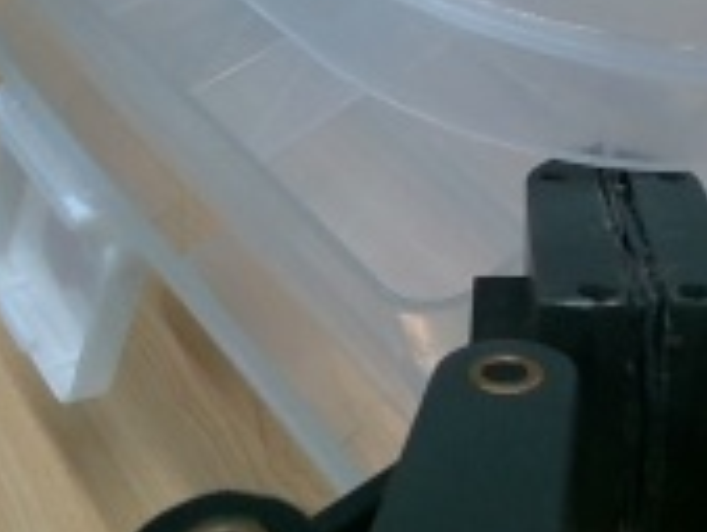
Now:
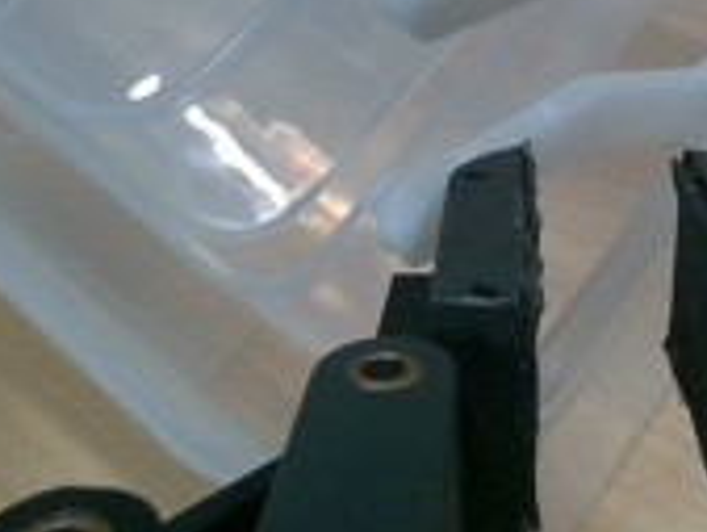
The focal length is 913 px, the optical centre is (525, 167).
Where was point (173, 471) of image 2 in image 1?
out of view
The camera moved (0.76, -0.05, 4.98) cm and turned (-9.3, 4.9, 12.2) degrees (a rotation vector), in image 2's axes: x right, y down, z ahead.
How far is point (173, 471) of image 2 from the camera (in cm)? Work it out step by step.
Same point in image 1: out of view, so can't triangulate
Depth ≈ 21.1 cm
